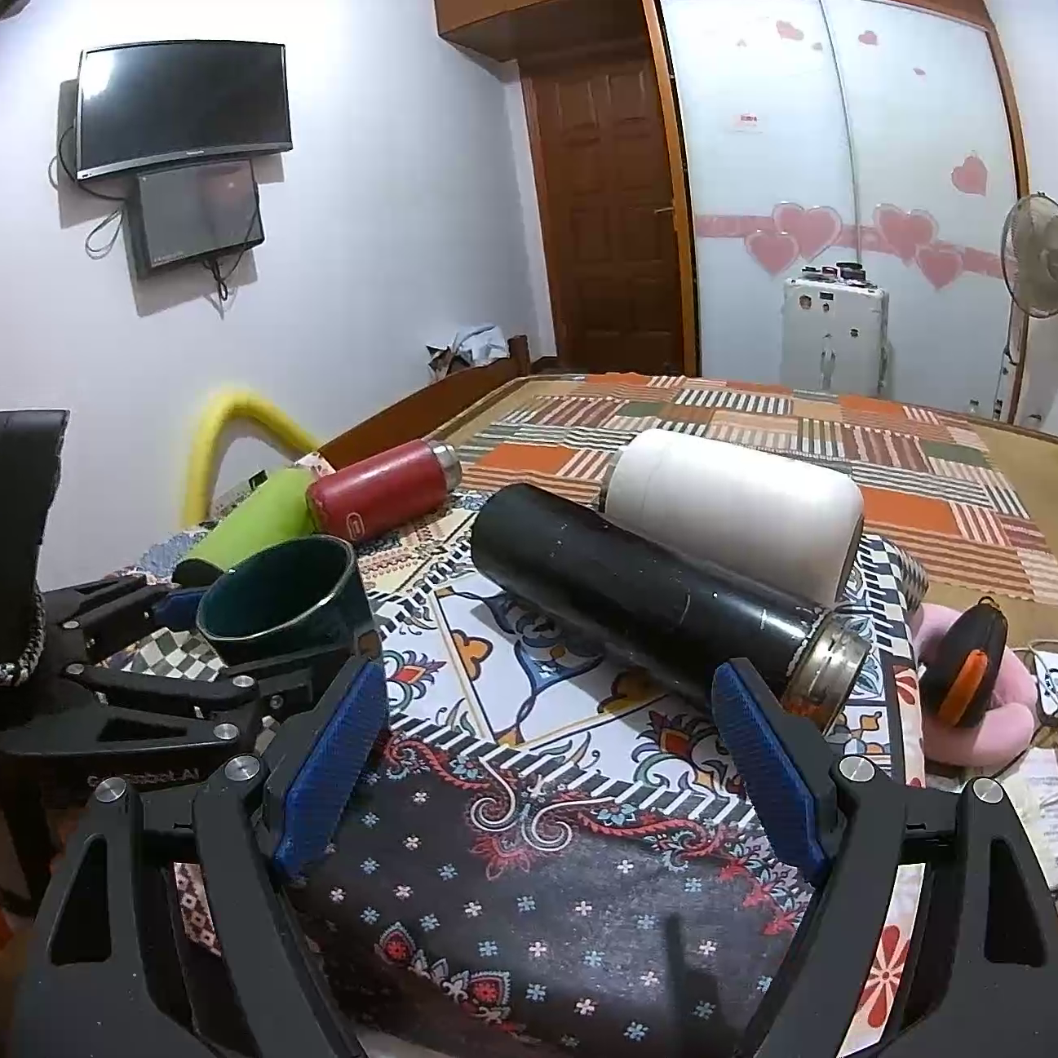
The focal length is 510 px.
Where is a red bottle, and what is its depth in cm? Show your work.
Position in the image: (399, 485)
Edges: (372, 456), (401, 524)
Size in the image = sqrt((401 - 372)^2 + (524 - 456)^2) = 74 px
True size ≈ 4.8 cm
Distance = focal length * true size / size in the image = 510 * 4.8 / 74 = 33.1 cm
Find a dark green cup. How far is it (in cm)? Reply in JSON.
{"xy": [295, 595], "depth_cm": 17.5}
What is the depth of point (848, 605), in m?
0.209
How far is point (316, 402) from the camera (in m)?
1.204
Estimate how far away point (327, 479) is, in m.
0.299
